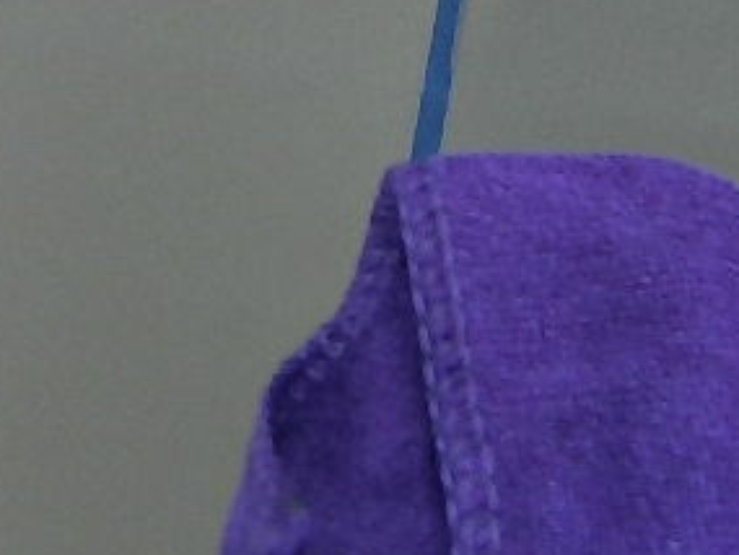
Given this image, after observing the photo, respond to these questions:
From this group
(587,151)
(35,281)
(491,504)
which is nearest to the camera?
(491,504)

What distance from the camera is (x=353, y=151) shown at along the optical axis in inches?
15.58

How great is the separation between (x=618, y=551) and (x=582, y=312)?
39 mm

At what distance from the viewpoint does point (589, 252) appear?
20.5cm

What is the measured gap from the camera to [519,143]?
379mm

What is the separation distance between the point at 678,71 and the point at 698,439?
0.199m

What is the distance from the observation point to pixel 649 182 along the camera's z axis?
8.51 inches

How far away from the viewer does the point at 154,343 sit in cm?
41.6

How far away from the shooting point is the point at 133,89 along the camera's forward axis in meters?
0.420

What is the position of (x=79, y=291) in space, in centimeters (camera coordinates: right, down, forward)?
(-9.8, 0.4, 42.4)

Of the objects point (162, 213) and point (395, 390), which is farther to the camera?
point (162, 213)

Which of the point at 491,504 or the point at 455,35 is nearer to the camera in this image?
the point at 491,504

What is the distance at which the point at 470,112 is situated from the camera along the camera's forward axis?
1.261 feet

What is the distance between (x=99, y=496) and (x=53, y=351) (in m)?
0.051

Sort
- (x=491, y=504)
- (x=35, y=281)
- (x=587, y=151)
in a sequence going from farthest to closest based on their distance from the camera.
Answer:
1. (x=35, y=281)
2. (x=587, y=151)
3. (x=491, y=504)

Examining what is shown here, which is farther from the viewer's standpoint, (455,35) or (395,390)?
(455,35)

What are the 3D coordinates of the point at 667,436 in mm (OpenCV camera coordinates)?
(48, 26, 192)

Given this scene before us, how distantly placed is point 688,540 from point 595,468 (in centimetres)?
1.8

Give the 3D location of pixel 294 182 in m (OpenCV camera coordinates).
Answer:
(-0.025, -0.032, 0.402)

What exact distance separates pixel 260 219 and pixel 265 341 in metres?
0.040

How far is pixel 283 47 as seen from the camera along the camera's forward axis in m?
0.404

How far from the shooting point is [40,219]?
0.430m
